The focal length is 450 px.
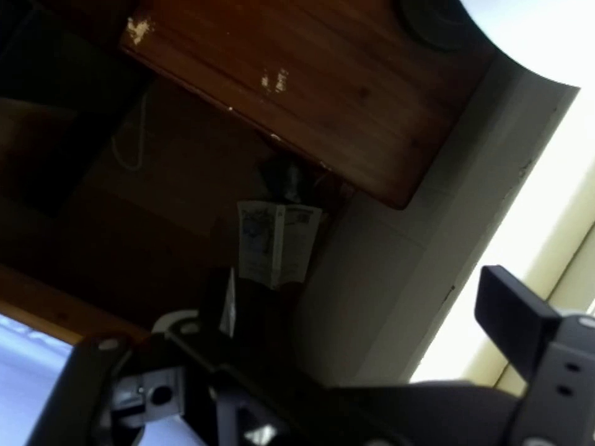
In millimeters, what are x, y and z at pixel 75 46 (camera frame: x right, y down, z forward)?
(-256, -203, 513)

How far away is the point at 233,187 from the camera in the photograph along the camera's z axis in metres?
1.070

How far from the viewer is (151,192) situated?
3.394ft

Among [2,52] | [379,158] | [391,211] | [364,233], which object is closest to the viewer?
[2,52]

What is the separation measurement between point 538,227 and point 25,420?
546mm

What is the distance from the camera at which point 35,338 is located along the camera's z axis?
56.0cm

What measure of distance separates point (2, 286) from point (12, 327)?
0.212 feet

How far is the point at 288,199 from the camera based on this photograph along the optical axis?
1.109m

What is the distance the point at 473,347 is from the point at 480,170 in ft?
0.701

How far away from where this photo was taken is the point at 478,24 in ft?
0.958

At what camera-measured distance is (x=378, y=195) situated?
1.940 feet

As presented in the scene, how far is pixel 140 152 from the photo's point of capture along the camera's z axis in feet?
3.317

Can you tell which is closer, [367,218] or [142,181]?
[367,218]

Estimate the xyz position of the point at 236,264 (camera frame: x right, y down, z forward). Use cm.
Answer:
(-15.2, 10.2, 111.7)

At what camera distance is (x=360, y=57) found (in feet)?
1.839

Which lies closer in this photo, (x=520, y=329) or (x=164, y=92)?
(x=520, y=329)

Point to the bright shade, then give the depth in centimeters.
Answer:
(574, 41), 26.2 centimeters

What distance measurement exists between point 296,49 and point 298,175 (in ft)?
1.839

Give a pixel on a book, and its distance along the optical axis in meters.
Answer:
(279, 245), 1.102 meters
